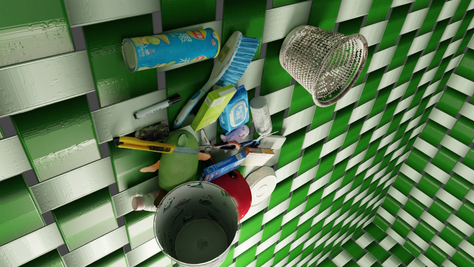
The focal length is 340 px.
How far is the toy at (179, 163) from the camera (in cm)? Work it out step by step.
Endpoints: (198, 145), (152, 201)
Physical size ≈ 20.9 cm
Apparent size = √((198 − 152)² + (201 − 145)²) = 72 px
Depth = focal length × physical size / apparent size = 340 × 20.9 / 72 = 98.7 cm
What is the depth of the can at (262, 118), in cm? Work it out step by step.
Endpoints: (256, 96), (265, 134)
Physical size ≈ 13.1 cm
Apparent size = √((265 − 256)² + (134 − 96)²) = 39 px
Depth = focal length × physical size / apparent size = 340 × 13.1 / 39 = 114.2 cm
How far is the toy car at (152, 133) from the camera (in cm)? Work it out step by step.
Endpoints: (134, 136), (169, 129)
Physical size ≈ 9.2 cm
Apparent size = √((169 − 134)² + (136 − 129)²) = 36 px
Depth = focal length × physical size / apparent size = 340 × 9.2 / 36 = 86.9 cm
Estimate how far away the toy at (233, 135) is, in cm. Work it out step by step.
Endpoints: (222, 140), (249, 129)
Physical size ≈ 9.7 cm
Apparent size = √((249 − 222)² + (140 − 129)²) = 29 px
Depth = focal length × physical size / apparent size = 340 × 9.7 / 29 = 113.7 cm
